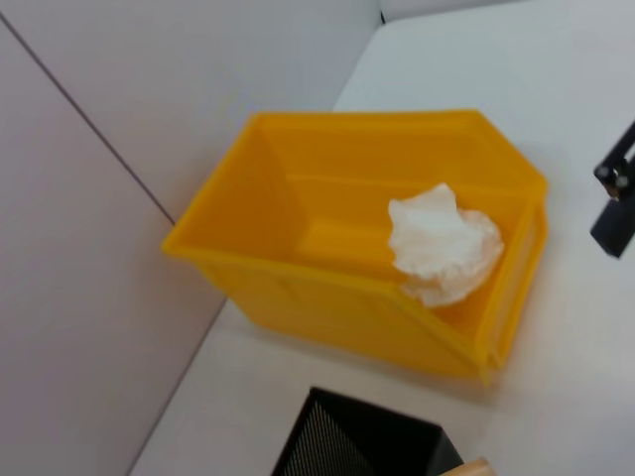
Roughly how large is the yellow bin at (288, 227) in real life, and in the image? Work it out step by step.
Real size ≈ 23.5 cm
Edge pixels: (211, 175), (535, 265)
Size in pixels = √((535 - 211)² + (265 - 175)²) = 336 px
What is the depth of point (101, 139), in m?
0.42
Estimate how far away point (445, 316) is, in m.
0.43
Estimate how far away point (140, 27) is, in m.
0.44
